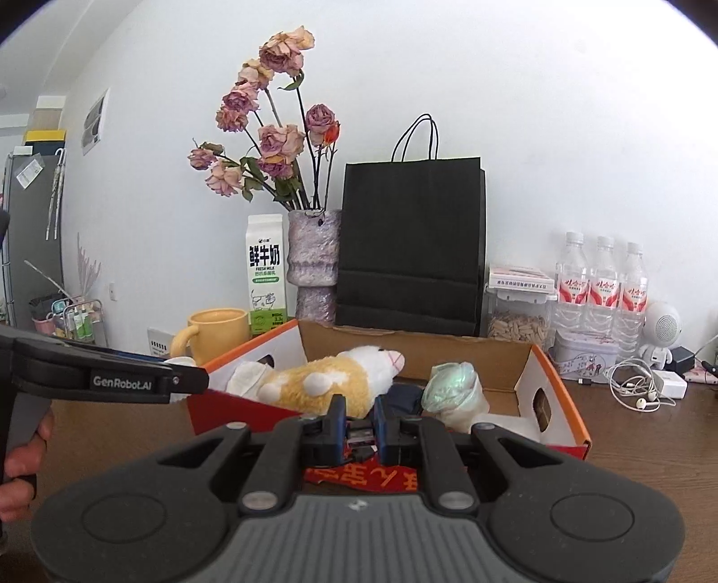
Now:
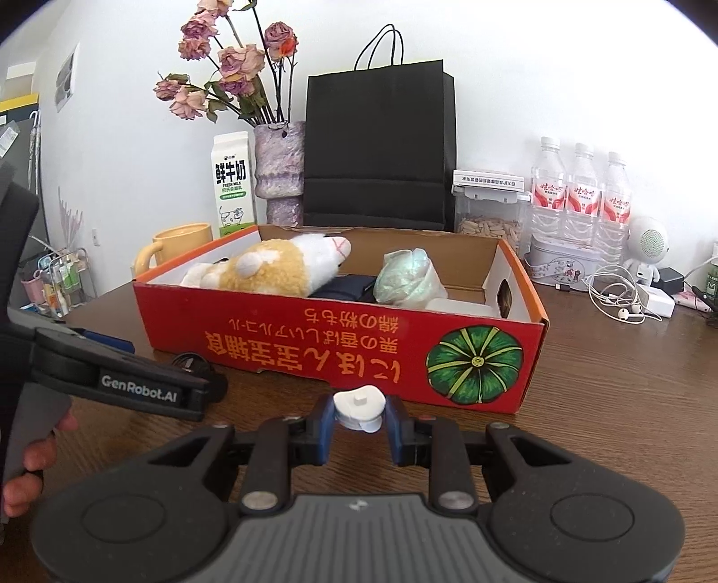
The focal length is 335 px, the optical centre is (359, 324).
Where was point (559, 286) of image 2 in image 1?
[581, 380]
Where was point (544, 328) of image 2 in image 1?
[587, 449]
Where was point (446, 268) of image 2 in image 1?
[483, 373]
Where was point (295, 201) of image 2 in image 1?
[328, 291]
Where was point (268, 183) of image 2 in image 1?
[302, 271]
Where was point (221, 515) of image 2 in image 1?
on the gripper
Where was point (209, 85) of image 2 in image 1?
[245, 161]
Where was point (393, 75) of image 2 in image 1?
[431, 170]
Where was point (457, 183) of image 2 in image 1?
[491, 286]
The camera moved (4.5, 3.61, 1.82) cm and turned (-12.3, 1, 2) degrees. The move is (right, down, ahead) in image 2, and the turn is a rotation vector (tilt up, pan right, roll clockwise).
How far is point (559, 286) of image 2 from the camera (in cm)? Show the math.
Same point in image 1: (581, 380)
Lens distortion: too large to triangulate
Depth by eye ~ 41.8 cm
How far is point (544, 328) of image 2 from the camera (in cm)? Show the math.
Same point in image 1: (587, 449)
Lens distortion: too large to triangulate
Depth by eye ~ 17.5 cm
